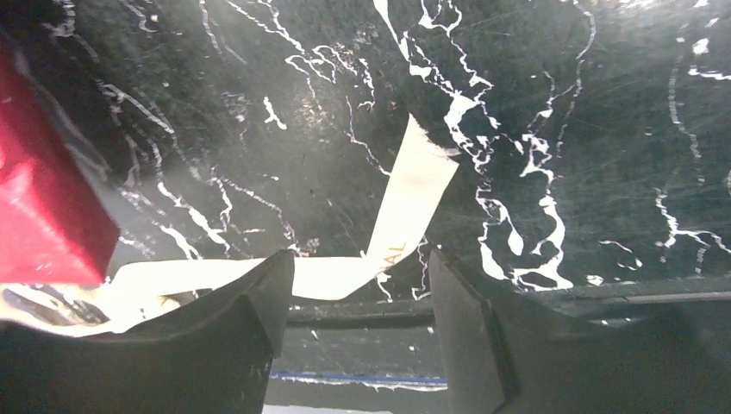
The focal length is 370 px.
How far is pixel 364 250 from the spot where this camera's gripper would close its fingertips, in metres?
0.060

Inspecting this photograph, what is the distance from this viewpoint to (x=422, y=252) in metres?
0.198

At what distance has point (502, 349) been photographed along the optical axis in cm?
7.2

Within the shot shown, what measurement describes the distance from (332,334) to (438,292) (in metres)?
0.171

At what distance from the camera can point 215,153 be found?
0.633ft

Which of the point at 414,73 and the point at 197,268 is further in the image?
the point at 197,268

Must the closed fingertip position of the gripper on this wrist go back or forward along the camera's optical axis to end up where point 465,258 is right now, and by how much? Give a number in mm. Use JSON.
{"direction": "forward", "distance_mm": 42}

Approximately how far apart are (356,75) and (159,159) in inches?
5.11

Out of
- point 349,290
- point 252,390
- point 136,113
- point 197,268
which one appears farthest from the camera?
point 197,268

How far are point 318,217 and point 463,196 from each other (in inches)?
3.08

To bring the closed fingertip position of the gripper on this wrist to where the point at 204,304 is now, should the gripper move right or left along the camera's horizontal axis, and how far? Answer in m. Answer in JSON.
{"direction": "left", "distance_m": 0.031}

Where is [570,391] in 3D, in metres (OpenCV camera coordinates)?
(0.030, 0.026, 0.054)

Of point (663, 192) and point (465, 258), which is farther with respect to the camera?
point (465, 258)

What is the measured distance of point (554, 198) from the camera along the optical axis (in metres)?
0.156

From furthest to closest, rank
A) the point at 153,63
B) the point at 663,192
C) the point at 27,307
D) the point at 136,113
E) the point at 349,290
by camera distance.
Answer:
1. the point at 27,307
2. the point at 349,290
3. the point at 136,113
4. the point at 153,63
5. the point at 663,192

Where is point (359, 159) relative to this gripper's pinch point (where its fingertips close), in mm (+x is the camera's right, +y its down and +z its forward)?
(5, -41, 22)

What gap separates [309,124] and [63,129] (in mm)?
157

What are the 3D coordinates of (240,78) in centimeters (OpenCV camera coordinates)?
(-5.4, -5.7, 16.1)

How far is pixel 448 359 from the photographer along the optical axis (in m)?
0.118

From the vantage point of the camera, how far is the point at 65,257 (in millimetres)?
154

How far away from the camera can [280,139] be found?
0.176 meters

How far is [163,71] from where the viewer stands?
0.556ft

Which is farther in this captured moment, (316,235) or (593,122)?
(316,235)

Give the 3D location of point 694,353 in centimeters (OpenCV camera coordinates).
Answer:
(3.0, 1.3, 3.4)

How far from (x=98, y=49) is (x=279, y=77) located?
9.1 centimetres

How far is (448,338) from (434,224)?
0.245 ft

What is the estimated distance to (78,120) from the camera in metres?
0.205
